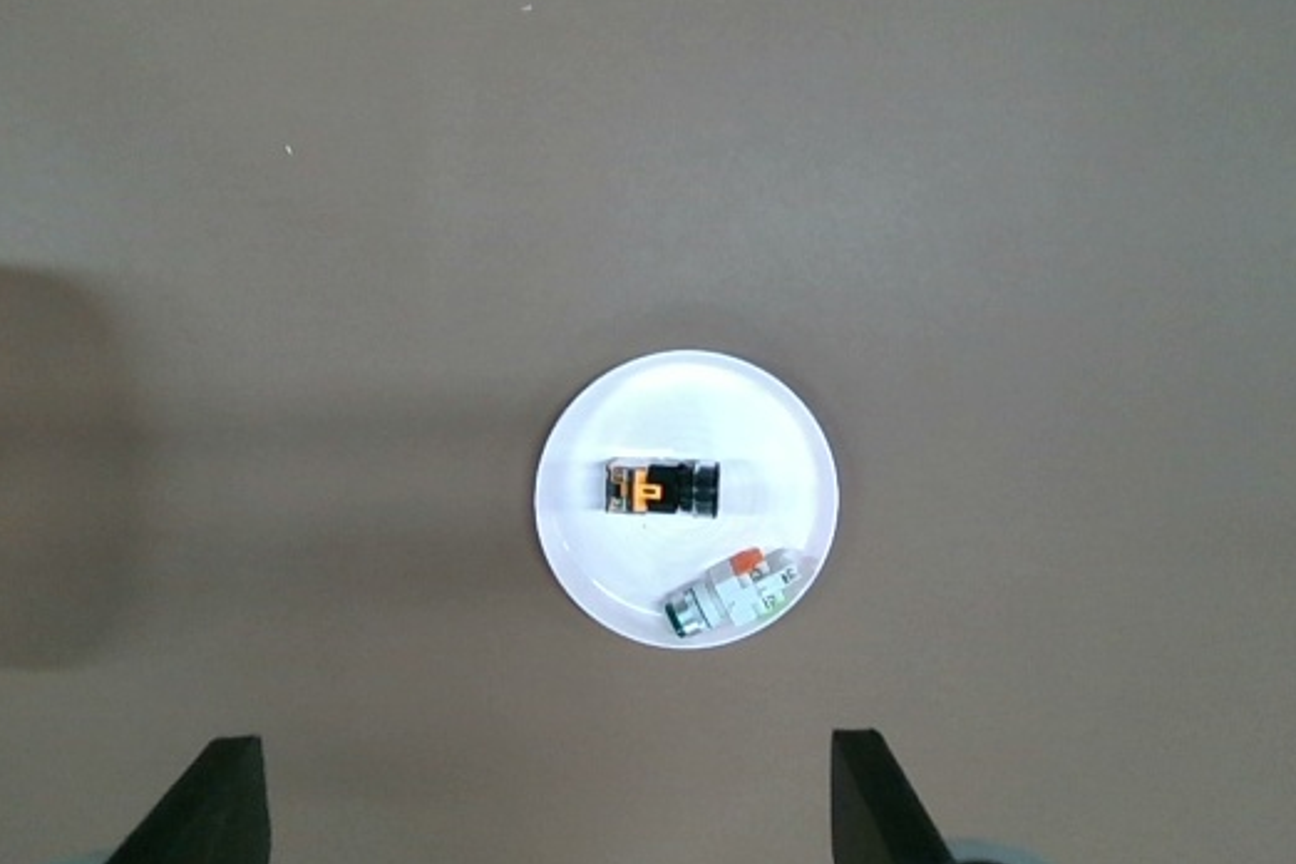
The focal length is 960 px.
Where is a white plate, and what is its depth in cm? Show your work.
Position in the image: (674, 403)
Opposite edges: (535, 499), (837, 499)
Span in pixels = 837 − 535 = 302 px
Actual span ≈ 18.4 cm
Distance = focal length × actual span ÷ span in pixels = 960 × 18.4 ÷ 302 = 58.5 cm
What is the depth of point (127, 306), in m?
0.592
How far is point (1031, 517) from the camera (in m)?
0.598
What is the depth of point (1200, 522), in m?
0.597
